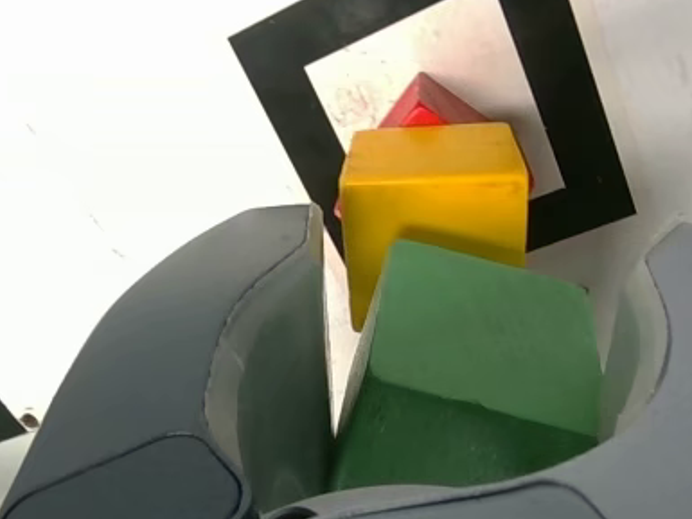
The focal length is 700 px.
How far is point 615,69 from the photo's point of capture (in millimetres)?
214

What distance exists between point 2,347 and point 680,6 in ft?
0.90

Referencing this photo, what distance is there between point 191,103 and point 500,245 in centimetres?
12.4

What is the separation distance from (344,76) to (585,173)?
8.3cm

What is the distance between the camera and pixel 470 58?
0.710 feet

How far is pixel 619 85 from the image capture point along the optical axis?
0.708 ft

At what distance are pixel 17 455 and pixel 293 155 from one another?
0.654 ft

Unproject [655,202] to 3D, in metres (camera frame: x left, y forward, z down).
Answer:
(-0.100, 0.231, -0.019)

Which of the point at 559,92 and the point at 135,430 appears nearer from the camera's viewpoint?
the point at 135,430

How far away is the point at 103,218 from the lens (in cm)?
25.4

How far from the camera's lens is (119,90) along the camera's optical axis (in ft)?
0.76

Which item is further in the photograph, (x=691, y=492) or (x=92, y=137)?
(x=92, y=137)

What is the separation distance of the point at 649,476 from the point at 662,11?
182 mm

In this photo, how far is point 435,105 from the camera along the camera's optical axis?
0.638ft

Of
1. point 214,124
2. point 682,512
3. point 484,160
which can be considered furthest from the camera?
point 214,124

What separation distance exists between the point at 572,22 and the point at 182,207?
140 millimetres

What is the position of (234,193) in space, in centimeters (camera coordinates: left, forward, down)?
(3.9, 24.4, -2.3)

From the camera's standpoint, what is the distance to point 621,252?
240mm

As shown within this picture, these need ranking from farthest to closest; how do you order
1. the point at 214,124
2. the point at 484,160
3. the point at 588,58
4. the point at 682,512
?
1. the point at 214,124
2. the point at 588,58
3. the point at 484,160
4. the point at 682,512

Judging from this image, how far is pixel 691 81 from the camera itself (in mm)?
213

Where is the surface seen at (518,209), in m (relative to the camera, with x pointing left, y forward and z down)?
(-0.036, 0.151, -0.011)

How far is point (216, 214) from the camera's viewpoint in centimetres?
24.9

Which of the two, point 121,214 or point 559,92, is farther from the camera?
point 121,214
